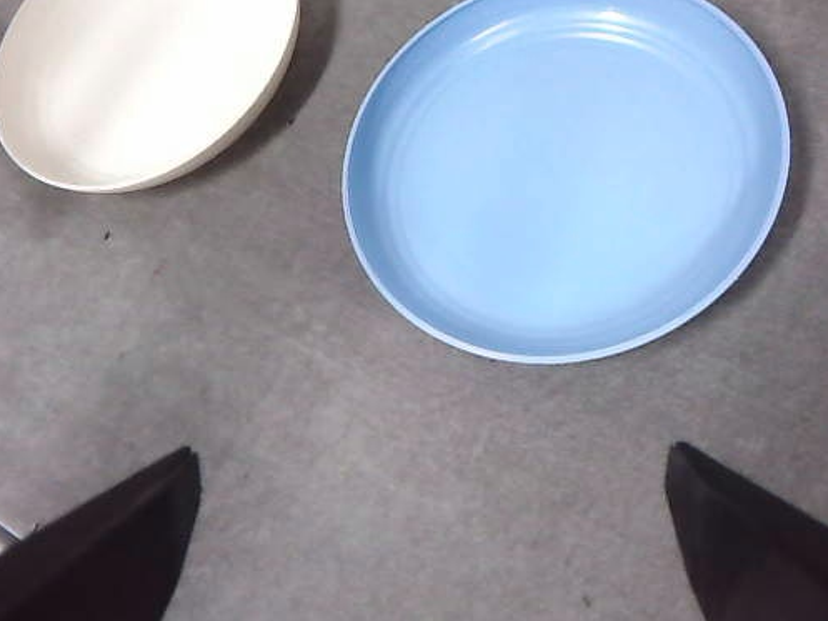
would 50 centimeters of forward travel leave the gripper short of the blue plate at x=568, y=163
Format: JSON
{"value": false}
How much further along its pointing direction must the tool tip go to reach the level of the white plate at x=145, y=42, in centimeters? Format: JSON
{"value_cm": 38.4}
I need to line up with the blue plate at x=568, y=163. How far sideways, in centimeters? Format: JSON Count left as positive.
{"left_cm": -6.5}
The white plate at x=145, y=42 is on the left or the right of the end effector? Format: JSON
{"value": "left"}
